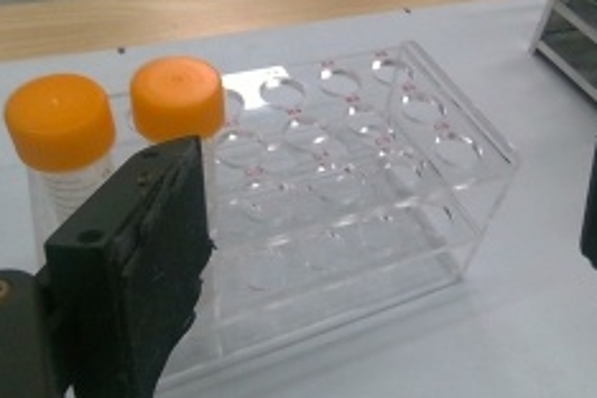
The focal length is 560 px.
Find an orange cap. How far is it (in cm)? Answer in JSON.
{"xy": [59, 118], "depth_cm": 11.4}
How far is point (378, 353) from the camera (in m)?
0.21
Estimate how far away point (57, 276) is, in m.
0.07
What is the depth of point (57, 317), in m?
0.06
